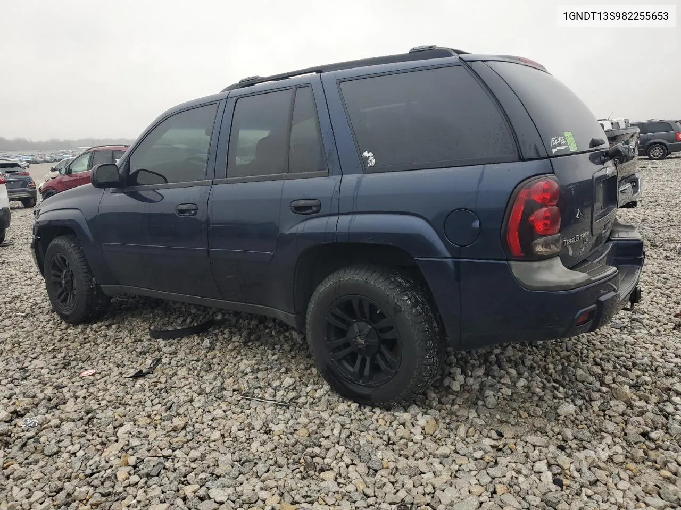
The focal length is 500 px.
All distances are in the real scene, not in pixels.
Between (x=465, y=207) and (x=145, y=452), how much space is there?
79.5 inches

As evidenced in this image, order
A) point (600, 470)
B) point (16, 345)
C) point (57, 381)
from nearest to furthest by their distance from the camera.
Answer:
1. point (600, 470)
2. point (57, 381)
3. point (16, 345)

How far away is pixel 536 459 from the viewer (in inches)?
91.7

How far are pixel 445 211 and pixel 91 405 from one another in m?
2.42

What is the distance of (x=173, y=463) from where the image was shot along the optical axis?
245 cm

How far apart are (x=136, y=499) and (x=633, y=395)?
8.60ft

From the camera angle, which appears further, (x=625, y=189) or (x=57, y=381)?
(x=625, y=189)

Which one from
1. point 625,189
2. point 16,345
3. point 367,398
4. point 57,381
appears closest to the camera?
point 367,398

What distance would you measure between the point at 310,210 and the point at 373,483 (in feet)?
4.75

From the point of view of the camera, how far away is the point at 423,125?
255 centimetres

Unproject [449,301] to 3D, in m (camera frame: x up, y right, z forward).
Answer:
(-0.23, 0.54, 2.46)

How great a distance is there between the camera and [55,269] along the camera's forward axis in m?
4.52

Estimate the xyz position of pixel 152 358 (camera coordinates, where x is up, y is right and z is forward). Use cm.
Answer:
(-77, -140, 369)

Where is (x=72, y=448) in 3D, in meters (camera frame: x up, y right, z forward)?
(-1.02, -1.41, 2.61)

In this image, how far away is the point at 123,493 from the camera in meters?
2.25

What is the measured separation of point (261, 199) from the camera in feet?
9.94

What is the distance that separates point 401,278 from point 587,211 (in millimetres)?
985

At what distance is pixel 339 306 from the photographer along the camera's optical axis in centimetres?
278

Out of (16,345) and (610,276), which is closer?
(610,276)

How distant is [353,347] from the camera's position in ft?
9.10

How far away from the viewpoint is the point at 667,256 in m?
5.75

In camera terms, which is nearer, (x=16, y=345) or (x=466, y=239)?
(x=466, y=239)

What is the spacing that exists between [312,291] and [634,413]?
1887mm
